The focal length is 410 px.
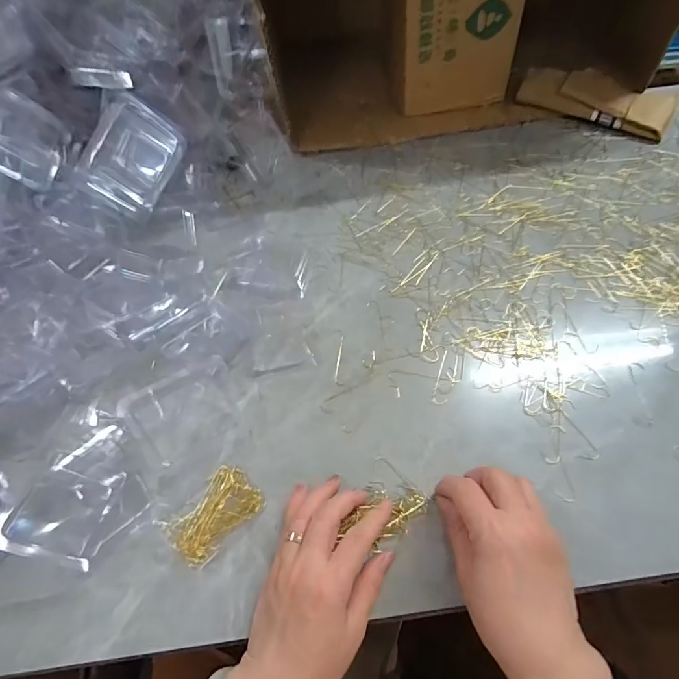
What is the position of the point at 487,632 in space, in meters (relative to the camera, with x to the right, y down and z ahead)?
(0.093, 0.183, 0.239)

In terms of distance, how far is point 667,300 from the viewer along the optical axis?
1.352ft

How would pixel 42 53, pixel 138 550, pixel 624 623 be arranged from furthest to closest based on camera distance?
pixel 624 623, pixel 42 53, pixel 138 550

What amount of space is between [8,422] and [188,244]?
25.0 centimetres

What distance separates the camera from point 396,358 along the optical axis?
1.309 ft

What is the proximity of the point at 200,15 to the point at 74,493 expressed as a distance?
58.9 cm

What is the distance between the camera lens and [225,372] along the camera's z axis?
1.336 feet

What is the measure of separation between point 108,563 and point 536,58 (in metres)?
0.813

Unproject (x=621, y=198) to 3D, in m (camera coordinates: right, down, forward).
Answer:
(0.348, -0.172, 0.497)

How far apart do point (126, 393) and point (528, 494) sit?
0.367 m

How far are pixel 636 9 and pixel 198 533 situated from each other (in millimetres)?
775

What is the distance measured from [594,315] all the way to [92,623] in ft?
1.703

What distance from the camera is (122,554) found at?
1.091 ft

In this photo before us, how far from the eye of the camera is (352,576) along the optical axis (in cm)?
26.4

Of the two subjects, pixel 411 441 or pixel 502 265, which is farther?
pixel 502 265

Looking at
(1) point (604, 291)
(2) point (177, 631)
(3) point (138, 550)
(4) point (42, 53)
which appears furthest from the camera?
(4) point (42, 53)

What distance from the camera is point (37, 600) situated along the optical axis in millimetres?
322

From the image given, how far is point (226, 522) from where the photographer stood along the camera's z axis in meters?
0.329

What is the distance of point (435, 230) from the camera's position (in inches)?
19.21

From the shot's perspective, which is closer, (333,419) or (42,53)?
(333,419)

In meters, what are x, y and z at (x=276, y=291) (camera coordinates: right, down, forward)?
(-0.068, -0.051, 0.461)

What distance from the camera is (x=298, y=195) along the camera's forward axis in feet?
1.804
